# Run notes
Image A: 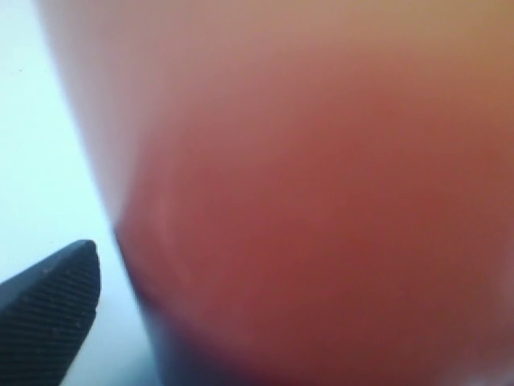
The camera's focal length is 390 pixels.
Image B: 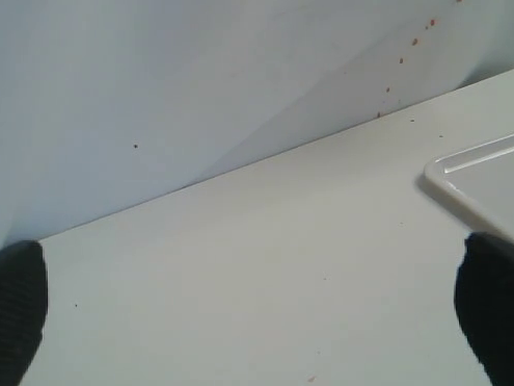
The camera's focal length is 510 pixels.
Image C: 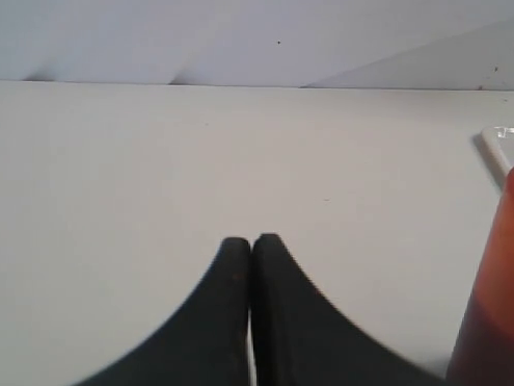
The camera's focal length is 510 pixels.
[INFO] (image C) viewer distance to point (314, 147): 58 centimetres
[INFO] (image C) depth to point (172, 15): 62 centimetres
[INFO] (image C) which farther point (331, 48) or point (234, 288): Point (331, 48)
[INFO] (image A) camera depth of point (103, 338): 13 centimetres
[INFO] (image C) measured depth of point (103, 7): 60 centimetres
